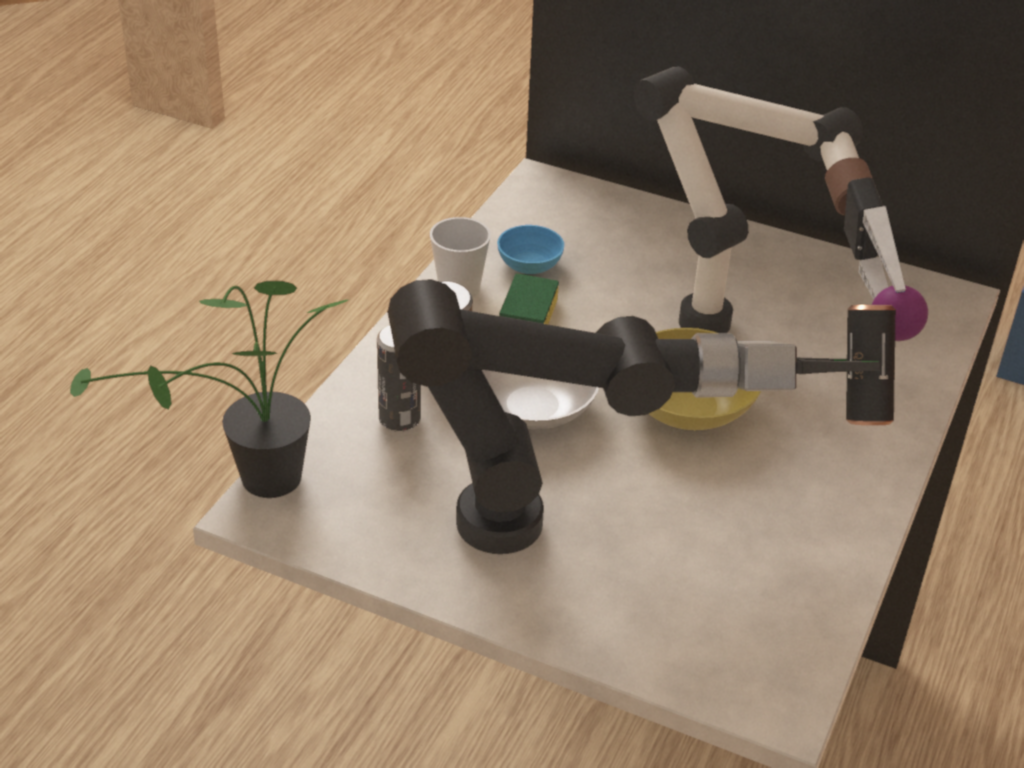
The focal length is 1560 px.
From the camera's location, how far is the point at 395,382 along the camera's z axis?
6.194ft

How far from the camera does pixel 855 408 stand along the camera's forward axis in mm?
1750

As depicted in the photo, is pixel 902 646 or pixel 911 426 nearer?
pixel 911 426

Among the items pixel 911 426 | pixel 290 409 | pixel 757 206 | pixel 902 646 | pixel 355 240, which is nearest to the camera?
pixel 290 409

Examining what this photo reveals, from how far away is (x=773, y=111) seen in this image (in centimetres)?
200.4

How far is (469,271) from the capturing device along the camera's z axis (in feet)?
6.967

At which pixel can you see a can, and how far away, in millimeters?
(395, 389), 1895 millimeters

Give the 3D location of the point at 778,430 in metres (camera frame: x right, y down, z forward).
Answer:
(0.336, 0.059, 1.972)

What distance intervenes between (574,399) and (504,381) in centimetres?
9.5

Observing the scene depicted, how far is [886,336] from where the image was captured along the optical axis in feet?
5.701

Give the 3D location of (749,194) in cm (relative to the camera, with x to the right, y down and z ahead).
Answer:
(35.6, -28.4, 234.7)

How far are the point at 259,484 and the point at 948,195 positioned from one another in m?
1.059

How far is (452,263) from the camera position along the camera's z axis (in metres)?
2.111

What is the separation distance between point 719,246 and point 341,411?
0.526 meters

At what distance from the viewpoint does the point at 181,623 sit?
2810 millimetres

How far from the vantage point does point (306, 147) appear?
13.358ft

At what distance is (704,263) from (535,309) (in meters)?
0.233

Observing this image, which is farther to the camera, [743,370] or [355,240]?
[355,240]
